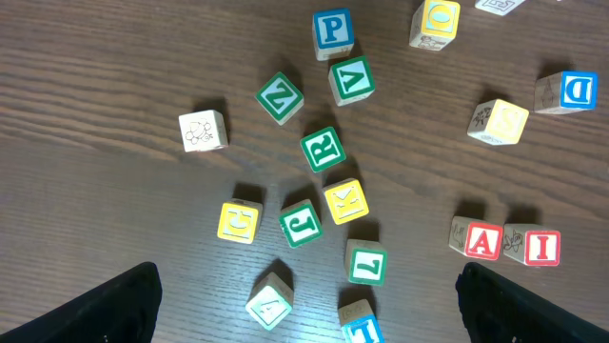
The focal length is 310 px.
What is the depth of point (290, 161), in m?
0.285
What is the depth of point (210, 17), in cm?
28.0
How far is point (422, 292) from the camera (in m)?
0.290
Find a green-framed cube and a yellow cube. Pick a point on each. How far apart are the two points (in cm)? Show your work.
Green-framed cube: at (280, 98), depth ≈ 25.2 cm
Yellow cube: at (343, 193), depth ≈ 25.6 cm
Difference across the image ≈ 9.4 cm
Depth difference = 25.6 − 25.2 = 0.4 cm
Straight-line distance = √(difference across the image² + depth difference²) = √(9.4² + 0.4²) = 9.4 cm
